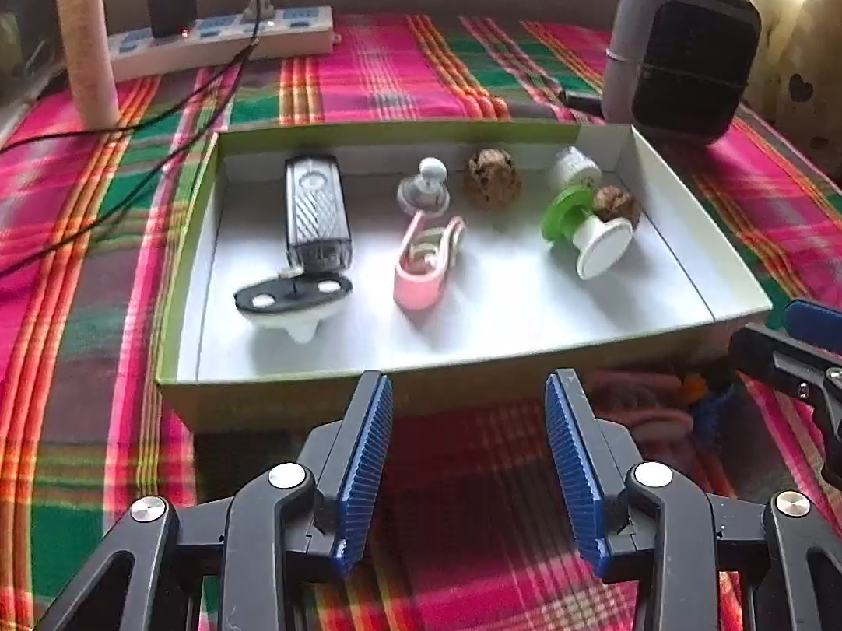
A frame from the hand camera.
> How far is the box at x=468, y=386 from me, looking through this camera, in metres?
Approximately 0.153 m.
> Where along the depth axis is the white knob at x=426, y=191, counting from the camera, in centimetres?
Approximately 22.4 cm.
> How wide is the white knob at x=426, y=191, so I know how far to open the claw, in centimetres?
Approximately 2.3 cm.
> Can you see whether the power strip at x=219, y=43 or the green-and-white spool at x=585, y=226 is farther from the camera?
The power strip.
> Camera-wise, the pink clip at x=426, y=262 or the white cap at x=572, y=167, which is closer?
The pink clip.
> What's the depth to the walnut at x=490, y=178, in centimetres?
Approximately 23.5 cm.
